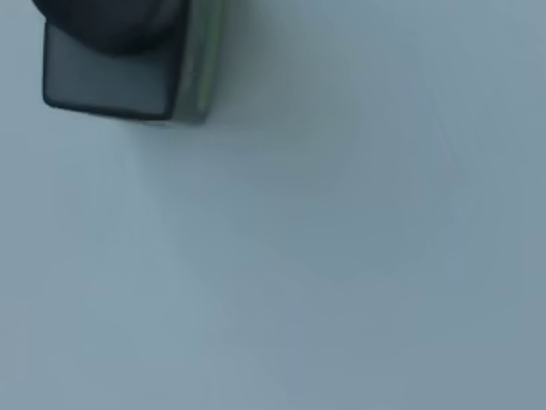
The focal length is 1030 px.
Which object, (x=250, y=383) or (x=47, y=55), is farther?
(x=250, y=383)

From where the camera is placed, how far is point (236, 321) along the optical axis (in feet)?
1.187

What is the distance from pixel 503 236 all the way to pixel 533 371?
4.8cm

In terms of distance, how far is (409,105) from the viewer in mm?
358

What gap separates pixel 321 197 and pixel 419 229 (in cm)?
3.6

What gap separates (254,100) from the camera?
358 mm

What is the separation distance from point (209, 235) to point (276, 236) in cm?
2.3

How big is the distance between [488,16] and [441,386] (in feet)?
0.427

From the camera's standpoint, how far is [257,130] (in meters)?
0.358

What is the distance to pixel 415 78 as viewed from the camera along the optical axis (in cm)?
35.8

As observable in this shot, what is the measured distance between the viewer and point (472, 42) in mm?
357

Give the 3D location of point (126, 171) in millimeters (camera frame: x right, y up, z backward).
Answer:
(-50, 12, -358)

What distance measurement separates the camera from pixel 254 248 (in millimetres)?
361

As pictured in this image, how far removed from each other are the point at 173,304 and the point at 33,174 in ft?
0.213

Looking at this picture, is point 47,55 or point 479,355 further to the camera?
point 479,355

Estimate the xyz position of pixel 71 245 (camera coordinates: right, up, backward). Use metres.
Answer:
(-0.069, -0.014, -0.359)

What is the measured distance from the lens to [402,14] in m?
0.357

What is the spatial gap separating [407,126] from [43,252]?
13.2cm

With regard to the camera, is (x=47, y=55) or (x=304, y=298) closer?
(x=47, y=55)

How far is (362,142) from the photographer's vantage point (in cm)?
35.9

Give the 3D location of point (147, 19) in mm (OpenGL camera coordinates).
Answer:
(-28, 42, -233)
